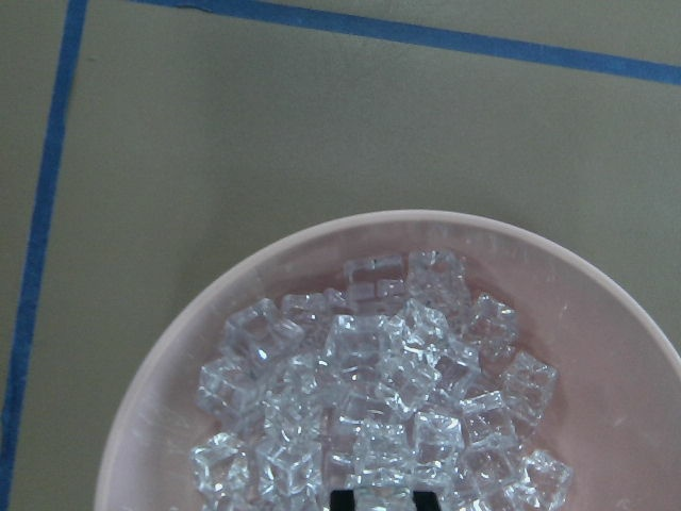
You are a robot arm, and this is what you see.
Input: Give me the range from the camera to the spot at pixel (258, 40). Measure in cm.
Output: About 25.8cm
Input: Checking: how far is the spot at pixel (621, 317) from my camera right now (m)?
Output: About 0.166m
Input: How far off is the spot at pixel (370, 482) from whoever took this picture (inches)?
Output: About 8.1in
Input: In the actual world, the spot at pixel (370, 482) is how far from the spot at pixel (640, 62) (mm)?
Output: About 255mm
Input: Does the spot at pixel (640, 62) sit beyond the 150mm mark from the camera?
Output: Yep
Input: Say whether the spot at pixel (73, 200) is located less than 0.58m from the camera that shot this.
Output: Yep
